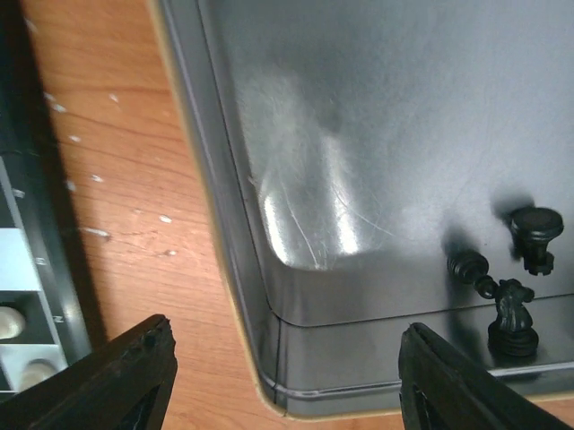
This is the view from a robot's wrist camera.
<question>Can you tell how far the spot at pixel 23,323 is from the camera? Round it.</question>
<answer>0.17 metres</answer>
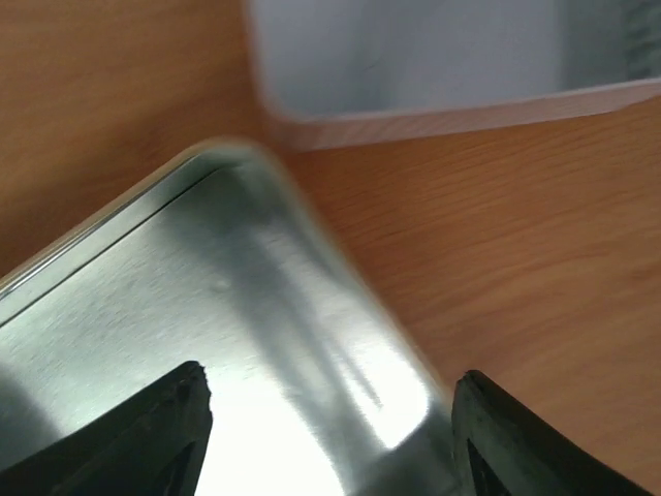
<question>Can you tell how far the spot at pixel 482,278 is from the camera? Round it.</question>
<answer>0.19 metres</answer>
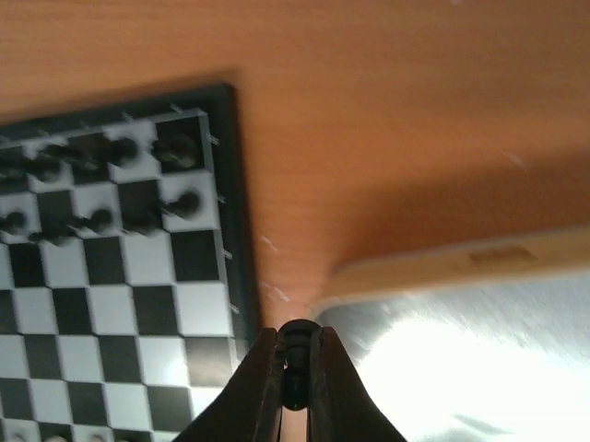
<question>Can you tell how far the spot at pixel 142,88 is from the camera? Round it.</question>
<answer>0.22 metres</answer>
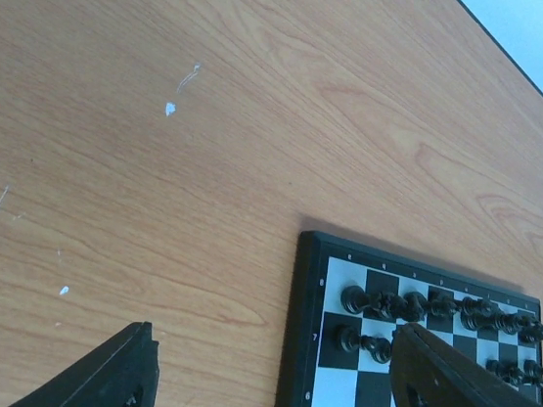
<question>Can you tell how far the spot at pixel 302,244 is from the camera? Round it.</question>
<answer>0.24 metres</answer>
